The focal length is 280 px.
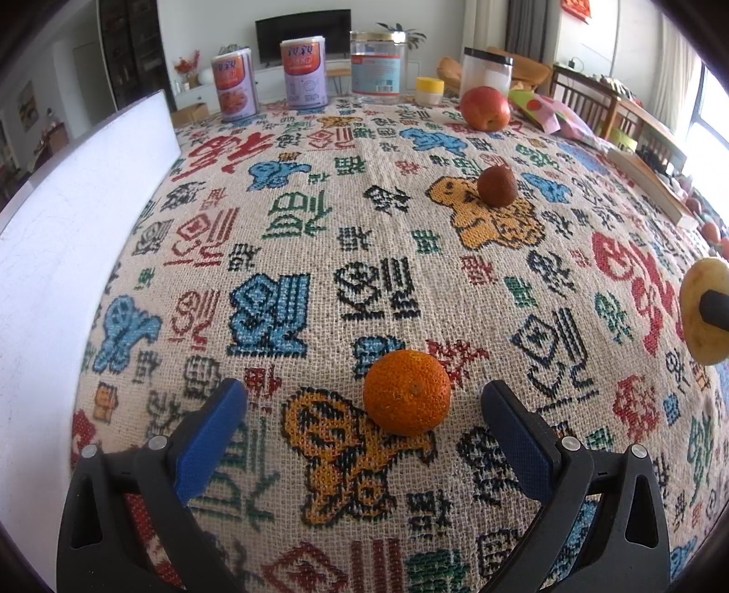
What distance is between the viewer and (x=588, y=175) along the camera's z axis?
0.27 meters

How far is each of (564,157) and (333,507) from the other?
446mm

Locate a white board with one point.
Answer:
(67, 255)

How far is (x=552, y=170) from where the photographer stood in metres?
0.25

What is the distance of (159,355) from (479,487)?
0.16 metres

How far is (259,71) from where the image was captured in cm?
186.4

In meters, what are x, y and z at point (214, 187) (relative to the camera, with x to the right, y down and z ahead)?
(-0.136, -0.101, 0.220)

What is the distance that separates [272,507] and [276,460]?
0.066ft

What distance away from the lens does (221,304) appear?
0.14 metres

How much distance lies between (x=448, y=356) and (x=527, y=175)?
22.9cm

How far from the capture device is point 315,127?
11.83 inches

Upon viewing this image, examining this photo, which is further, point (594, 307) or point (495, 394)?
point (594, 307)

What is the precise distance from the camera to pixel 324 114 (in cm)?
33.5

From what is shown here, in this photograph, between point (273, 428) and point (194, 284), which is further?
point (194, 284)

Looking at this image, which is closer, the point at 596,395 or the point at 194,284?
the point at 596,395

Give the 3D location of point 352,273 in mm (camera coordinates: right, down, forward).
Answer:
(-7, -12, 152)

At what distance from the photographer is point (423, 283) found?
0.15 m

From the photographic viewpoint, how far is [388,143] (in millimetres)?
262
